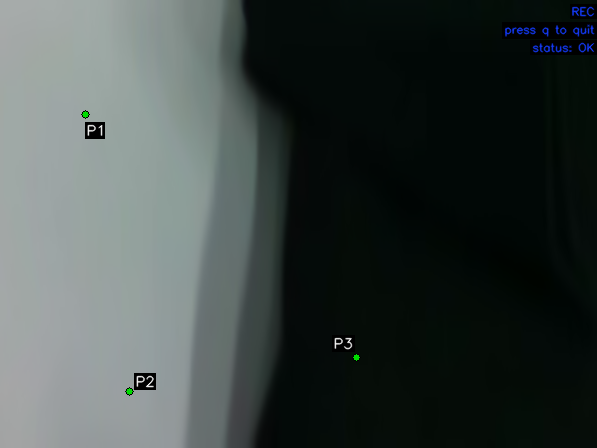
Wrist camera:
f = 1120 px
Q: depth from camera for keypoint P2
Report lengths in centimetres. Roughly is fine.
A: The camera is 21 centimeters from keypoint P2.
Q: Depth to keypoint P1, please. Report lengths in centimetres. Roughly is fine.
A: Roughly 22 centimeters from the viewpoint.
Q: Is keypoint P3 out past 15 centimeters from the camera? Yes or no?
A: yes
